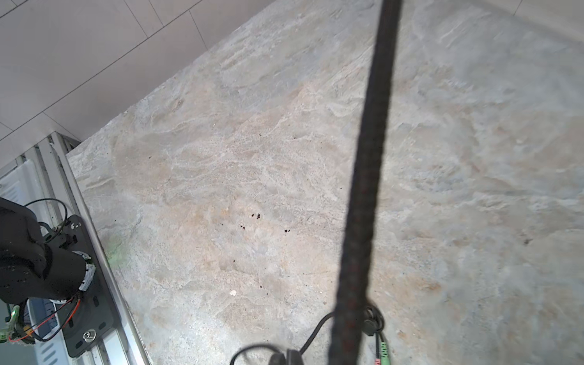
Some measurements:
Measured from the camera, the surface at x=533, y=213 is 0.314 m away.
The surface at x=567, y=2 lies at roughly 0.435 m from the camera.
From the viewpoint of this photo, the surface at x=466, y=342 is 0.262 m away.
The surface at x=225, y=222 sits 0.373 m from the camera.
The camera is separated from the surface at x=311, y=136 by 0.420 m.
Measured from the camera, the surface at x=189, y=175 is 0.423 m away.
The 3D distance between the surface at x=533, y=213 and the surface at x=466, y=342 comes to 0.165 m.
The vector from the surface at x=567, y=2 to the surface at x=189, y=175 has a length of 0.614 m.
